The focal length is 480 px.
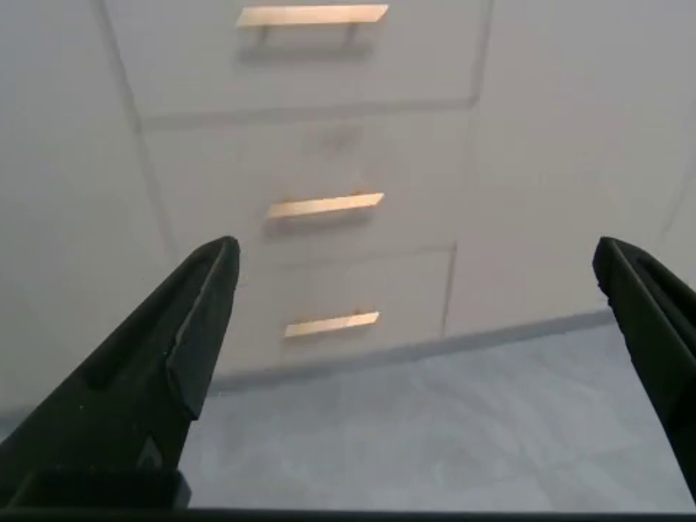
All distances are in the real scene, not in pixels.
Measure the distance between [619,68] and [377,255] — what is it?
0.428 metres

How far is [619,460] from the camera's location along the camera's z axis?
0.764 meters

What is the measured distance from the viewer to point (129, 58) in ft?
1.639

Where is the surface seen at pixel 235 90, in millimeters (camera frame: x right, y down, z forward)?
(-124, -191, 539)

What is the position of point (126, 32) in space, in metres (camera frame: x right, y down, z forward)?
(-0.218, -0.227, 0.485)

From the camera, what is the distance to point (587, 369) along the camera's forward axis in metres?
0.875

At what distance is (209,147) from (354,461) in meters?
0.520

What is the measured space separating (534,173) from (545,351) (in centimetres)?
39.1

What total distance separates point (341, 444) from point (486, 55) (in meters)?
0.619

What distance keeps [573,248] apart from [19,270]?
2.755 feet

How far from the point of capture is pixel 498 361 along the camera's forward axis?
889mm

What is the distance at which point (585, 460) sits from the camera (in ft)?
2.501

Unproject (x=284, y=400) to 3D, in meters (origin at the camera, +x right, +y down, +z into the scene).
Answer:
(-0.108, 0.246, 0.845)

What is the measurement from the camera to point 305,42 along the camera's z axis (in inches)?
20.49

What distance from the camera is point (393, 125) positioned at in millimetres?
602

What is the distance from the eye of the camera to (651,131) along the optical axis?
2.255 feet

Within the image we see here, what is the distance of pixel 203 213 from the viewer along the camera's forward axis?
629 mm

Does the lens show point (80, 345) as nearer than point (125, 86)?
No

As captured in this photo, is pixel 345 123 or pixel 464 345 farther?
pixel 464 345

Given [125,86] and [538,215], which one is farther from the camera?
[538,215]

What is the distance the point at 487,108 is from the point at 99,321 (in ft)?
2.033
